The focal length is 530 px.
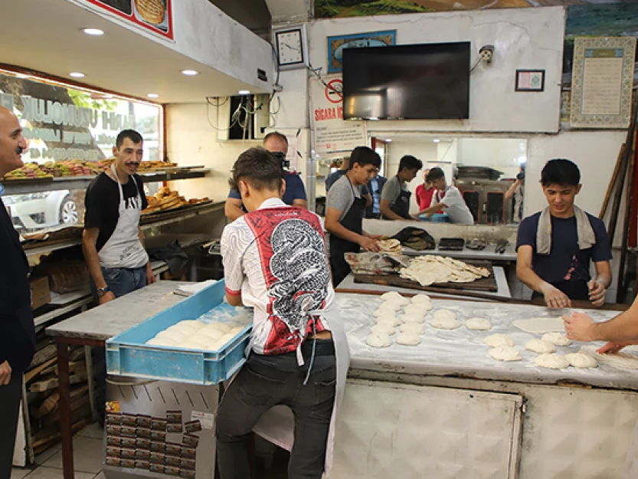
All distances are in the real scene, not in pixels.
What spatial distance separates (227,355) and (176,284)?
1.66 meters

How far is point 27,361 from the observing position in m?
2.33

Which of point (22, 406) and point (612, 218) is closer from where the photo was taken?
point (22, 406)

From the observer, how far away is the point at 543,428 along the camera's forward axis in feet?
7.39

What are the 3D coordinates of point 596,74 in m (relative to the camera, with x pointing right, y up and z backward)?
(2.67, 1.59, -5.16)

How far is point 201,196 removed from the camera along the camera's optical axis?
21.0ft

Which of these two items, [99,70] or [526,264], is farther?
[99,70]

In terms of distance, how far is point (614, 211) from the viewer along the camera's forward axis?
5.22 m

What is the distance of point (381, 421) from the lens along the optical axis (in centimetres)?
236

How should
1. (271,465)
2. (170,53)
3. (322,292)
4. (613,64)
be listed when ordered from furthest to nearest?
(613,64), (170,53), (271,465), (322,292)

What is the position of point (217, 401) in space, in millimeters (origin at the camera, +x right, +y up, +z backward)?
(-520, -830, -2732)

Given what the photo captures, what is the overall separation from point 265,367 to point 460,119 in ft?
13.7

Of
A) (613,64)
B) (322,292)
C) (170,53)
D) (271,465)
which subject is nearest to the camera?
(322,292)

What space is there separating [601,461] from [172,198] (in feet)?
14.4

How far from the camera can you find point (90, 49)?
3.52 metres

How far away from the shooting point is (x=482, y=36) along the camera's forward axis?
17.7ft

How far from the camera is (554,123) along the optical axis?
5292 mm

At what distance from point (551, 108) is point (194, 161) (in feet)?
13.0

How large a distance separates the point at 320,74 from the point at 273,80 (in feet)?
1.69

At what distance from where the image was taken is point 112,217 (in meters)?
3.58

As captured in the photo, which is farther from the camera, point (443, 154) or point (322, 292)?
point (443, 154)

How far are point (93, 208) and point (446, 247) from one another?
3293 millimetres

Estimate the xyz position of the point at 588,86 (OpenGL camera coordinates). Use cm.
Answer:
(261, 148, -519)
